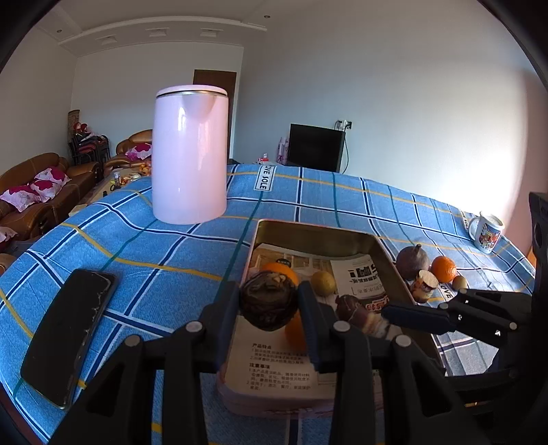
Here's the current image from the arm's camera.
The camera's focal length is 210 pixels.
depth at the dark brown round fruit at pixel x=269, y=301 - 4.4 inches.
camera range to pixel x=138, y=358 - 2.2 inches.
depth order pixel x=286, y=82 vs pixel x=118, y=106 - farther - Pixel x=118, y=106.
